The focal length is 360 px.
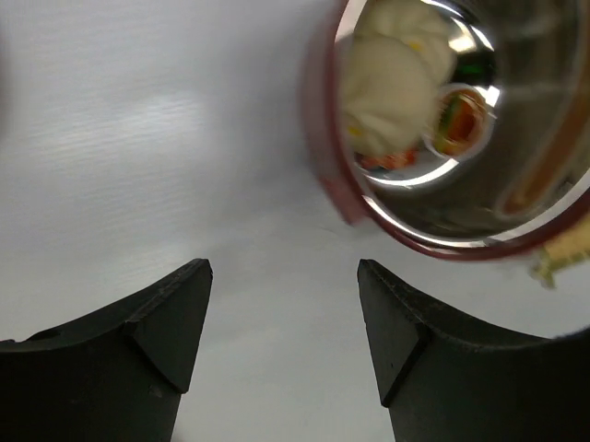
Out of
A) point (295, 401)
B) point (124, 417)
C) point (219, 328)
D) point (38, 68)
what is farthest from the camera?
point (295, 401)

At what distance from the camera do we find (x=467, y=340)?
0.066 metres

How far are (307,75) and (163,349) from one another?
0.568ft

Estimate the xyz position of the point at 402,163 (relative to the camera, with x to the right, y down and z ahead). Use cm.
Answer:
(6.2, -3.7, 21.4)

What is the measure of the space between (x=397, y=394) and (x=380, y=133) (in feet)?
0.376

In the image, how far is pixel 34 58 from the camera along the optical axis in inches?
7.38

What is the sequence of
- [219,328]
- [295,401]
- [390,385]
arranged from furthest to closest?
1. [295,401]
2. [219,328]
3. [390,385]

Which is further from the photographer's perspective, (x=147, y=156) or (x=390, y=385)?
(x=147, y=156)

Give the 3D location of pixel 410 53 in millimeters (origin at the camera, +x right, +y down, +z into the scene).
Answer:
(51, -77, 160)

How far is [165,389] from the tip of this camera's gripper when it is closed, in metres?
0.066

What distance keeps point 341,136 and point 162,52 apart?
128 millimetres

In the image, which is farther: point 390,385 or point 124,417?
point 390,385

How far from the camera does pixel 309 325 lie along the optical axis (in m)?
0.261

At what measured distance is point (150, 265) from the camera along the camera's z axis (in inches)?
9.04

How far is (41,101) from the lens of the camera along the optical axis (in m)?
0.194

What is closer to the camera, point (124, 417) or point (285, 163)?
point (124, 417)

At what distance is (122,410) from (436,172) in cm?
21.1

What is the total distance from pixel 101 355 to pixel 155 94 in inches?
6.78

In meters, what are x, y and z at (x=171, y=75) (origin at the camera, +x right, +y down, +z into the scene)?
(-0.070, -0.084, 0.201)

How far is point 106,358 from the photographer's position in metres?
0.069

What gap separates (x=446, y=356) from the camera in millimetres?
64

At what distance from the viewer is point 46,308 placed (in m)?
0.227

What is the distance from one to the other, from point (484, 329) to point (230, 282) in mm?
187

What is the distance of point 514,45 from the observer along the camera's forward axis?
19.7cm

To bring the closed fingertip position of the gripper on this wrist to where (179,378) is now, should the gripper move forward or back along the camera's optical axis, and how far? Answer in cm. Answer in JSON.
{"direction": "back", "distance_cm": 3.8}

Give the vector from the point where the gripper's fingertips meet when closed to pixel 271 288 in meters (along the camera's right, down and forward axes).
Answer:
(-0.012, 0.027, 0.099)

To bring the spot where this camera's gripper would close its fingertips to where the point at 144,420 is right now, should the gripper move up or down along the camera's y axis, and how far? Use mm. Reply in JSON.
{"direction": "down", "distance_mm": 31}
